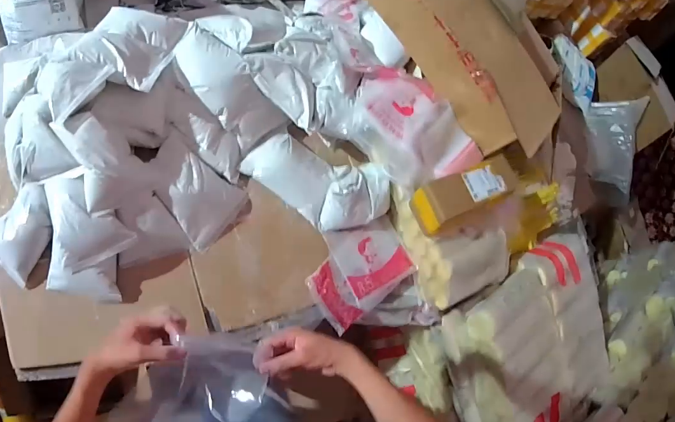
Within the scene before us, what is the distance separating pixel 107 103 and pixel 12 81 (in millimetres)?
335

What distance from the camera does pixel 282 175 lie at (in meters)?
0.92

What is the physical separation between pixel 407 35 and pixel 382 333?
1.01 m

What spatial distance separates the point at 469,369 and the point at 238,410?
2.131 feet

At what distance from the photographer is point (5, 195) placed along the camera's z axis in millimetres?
658

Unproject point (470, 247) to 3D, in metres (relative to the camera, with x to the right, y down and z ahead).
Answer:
(0.337, 0.097, 0.940)

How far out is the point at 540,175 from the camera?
1304 mm

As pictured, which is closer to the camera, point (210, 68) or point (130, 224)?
point (130, 224)

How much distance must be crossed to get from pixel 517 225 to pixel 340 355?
91.4 cm

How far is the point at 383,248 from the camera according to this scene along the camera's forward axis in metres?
1.01

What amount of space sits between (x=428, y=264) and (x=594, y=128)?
4.469 ft

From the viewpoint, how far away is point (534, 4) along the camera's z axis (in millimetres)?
1582

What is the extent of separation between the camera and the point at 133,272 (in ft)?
2.42

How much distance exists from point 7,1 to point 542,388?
1.86 metres

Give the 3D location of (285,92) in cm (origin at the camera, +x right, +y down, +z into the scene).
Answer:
(-11.5, -27.5, 87.8)

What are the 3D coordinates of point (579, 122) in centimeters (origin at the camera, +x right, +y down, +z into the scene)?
(136.8, -39.8, 180.9)

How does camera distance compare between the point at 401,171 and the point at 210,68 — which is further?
the point at 401,171

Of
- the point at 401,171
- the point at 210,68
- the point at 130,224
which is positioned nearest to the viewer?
the point at 130,224

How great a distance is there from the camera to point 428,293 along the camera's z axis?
39.42 inches

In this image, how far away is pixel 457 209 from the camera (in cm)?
87.8

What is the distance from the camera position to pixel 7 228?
611 millimetres

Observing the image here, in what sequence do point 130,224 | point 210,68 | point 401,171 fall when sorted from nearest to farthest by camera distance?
point 130,224, point 210,68, point 401,171
